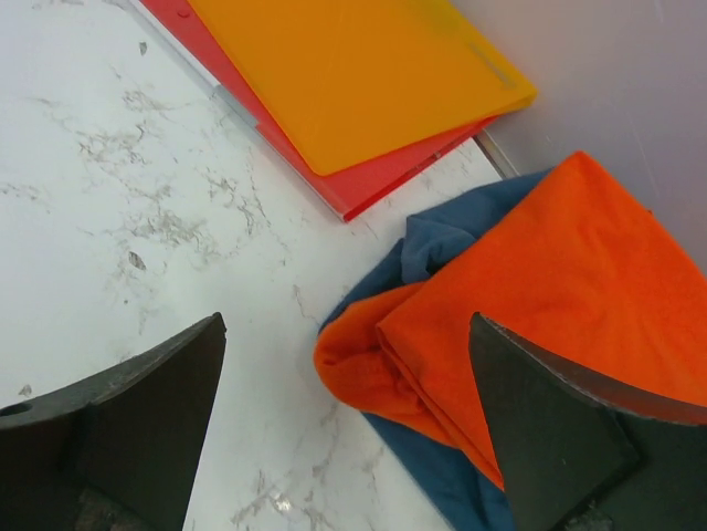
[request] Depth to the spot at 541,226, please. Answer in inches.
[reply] 9.7 in
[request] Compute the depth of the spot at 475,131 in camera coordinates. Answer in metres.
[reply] 0.367 m
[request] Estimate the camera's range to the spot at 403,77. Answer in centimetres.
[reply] 34.8 cm
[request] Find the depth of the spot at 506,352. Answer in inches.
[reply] 4.5 in
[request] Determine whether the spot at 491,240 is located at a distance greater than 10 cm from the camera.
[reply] Yes
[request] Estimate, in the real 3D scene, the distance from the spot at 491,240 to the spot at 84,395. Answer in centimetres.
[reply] 20.1 cm
